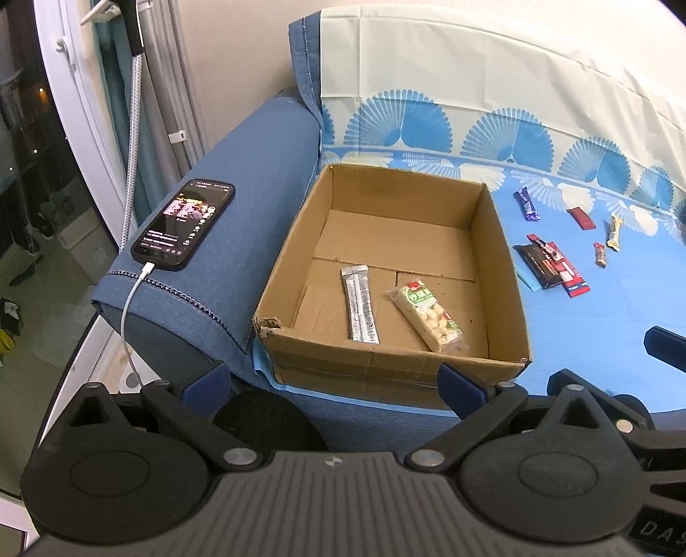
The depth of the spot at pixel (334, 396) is 14.8 in.
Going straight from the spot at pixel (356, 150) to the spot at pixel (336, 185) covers 10.5 in.
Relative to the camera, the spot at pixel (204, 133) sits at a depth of 38.0 in.
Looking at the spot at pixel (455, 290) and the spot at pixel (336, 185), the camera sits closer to the spot at pixel (455, 290).
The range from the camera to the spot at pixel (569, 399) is 2.9 in.
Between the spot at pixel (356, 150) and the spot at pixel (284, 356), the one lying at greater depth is the spot at pixel (356, 150).
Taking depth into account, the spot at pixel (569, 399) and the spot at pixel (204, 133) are 46.8 in apart.
